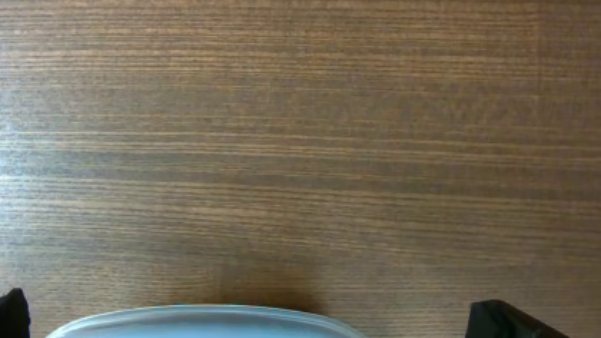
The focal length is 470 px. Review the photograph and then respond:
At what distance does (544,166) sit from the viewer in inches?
10.19

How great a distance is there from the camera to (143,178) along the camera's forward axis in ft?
0.80

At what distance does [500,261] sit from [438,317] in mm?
44

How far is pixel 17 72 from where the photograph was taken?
0.24 metres

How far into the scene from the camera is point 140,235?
0.802ft

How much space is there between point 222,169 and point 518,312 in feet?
0.59

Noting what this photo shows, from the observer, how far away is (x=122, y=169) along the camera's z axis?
0.24m

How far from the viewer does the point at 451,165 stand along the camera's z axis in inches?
10.04

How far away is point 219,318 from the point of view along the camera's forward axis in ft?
0.58

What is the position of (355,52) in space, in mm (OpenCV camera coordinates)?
(29, -62, 249)

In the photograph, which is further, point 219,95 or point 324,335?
point 219,95

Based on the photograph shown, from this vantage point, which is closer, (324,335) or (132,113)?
(324,335)

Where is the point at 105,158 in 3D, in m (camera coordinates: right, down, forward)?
(-0.106, -0.006, 0.242)

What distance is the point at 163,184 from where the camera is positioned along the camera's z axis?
24.4 centimetres

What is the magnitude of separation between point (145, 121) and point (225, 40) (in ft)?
0.20

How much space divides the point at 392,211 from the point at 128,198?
0.14m

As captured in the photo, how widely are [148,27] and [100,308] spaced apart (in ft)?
0.51

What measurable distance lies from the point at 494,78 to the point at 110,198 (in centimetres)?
21.5

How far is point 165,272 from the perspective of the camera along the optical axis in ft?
0.81

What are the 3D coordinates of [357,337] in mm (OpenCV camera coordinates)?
(21, 65, 186)
